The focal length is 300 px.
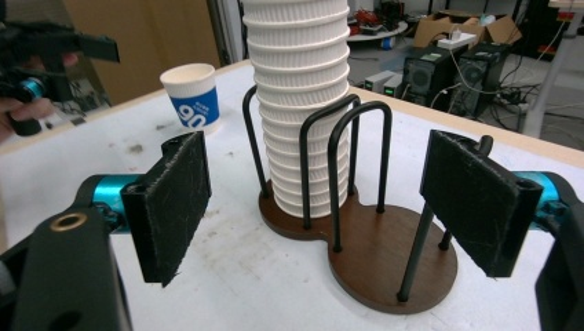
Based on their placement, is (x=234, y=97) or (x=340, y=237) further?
(x=234, y=97)

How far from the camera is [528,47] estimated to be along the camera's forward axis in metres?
2.254

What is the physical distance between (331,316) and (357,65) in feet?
8.173

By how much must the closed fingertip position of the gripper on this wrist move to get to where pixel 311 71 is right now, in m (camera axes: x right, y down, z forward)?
(0.005, -0.072, 0.097)

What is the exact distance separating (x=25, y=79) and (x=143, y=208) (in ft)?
0.863

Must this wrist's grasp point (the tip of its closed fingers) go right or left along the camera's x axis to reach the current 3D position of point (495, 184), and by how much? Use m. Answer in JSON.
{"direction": "right", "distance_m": 0.042}

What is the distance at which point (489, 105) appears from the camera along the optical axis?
5.550ft

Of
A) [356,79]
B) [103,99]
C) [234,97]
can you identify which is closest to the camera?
[234,97]

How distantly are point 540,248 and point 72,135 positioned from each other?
65.8cm

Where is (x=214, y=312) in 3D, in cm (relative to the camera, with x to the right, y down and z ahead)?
(-6.2, 11.8, 23.9)

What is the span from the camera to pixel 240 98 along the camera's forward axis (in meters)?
0.575

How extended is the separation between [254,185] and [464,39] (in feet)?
5.514

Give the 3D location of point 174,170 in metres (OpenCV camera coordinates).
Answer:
(-0.031, 0.001, 0.080)

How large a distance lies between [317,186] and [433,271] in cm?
11.6

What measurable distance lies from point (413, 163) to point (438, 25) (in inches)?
92.96

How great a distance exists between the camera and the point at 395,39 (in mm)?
2888

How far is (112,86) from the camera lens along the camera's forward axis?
1.759 m

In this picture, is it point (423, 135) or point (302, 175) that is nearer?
point (302, 175)

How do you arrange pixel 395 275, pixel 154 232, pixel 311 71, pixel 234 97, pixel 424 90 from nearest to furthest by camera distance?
pixel 154 232, pixel 311 71, pixel 395 275, pixel 234 97, pixel 424 90

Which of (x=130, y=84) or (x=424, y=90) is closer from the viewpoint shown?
(x=424, y=90)

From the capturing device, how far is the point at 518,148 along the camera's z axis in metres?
0.377

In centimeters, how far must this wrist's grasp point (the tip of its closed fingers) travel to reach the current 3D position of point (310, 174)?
15.0

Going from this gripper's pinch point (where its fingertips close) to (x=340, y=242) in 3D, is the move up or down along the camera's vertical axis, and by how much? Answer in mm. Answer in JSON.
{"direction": "down", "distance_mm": 59}

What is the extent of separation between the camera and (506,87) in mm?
1729

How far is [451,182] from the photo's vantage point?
93 millimetres

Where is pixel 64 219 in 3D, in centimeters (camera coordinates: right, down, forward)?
(-4.8, 1.2, 6.3)

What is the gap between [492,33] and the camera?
2.039 meters
